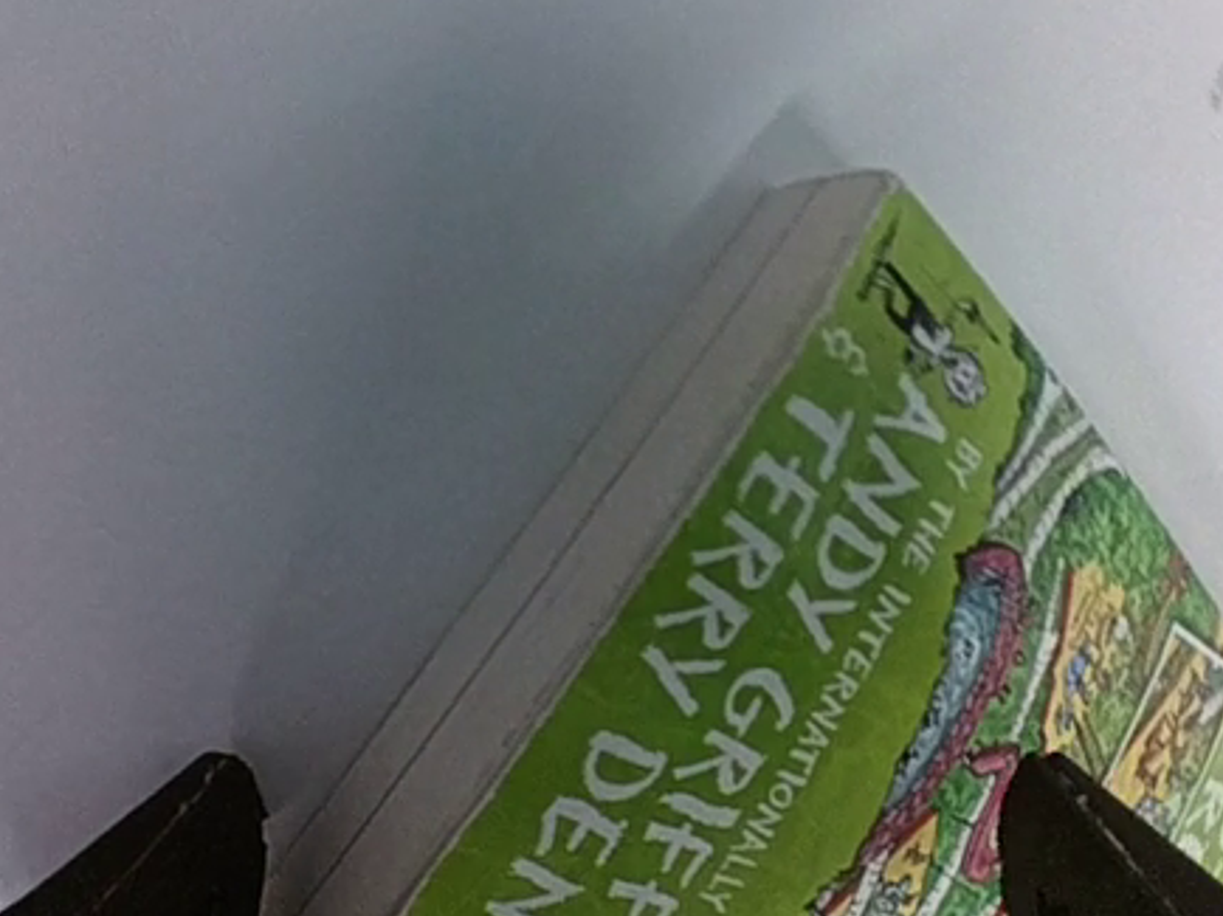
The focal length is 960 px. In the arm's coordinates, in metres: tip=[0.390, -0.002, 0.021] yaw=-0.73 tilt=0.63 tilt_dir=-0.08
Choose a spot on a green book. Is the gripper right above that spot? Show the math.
Green book: pixel (894, 737)
Spot straight below the gripper: (646, 809)
Error right in the image ~ 0.029 m
Error up in the image ~ 0.003 m
Image right, in the arm's axes = (cos(yaw), sin(yaw)) = (cos(-0.73), sin(-0.73)) = (0.745, -0.667)
Image up, in the arm's axes = (-sin(yaw), cos(yaw)) = (0.667, 0.745)
Move = error right * image right + error up * image up = 0.029 * (0.745, -0.667) + 0.003 * (0.667, 0.745) = (0.024, -0.017) m
Target = tip + move = (0.390, -0.002) + (0.024, -0.017) = (0.414, -0.019) m
Distance to move = sqrt(0.024**2 + (-0.017)**2) = 0.029 m
Lined up (within 0.02 m)? 0.029 >= 0.02, so no
